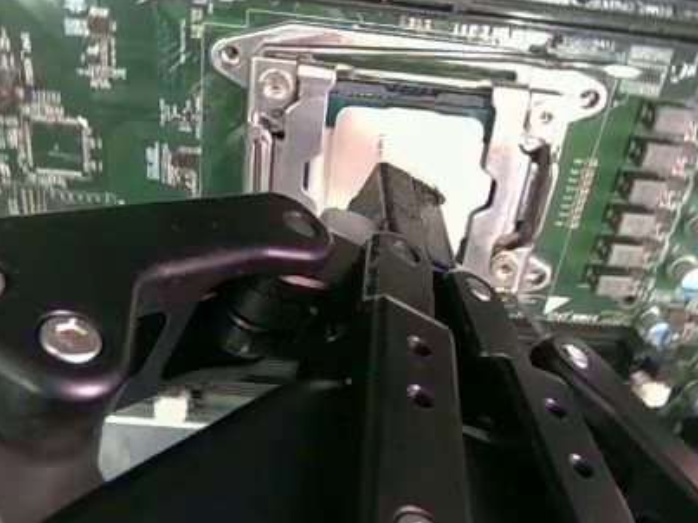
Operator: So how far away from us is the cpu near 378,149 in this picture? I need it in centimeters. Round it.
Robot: approximately 18 centimeters
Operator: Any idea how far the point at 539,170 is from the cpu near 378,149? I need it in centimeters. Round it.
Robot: approximately 5 centimeters
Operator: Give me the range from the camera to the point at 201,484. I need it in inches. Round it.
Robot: approximately 3 inches
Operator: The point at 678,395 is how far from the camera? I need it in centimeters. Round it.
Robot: approximately 24 centimeters
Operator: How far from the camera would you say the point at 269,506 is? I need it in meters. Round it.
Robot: approximately 0.07 meters
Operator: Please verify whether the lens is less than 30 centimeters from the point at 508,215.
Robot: yes
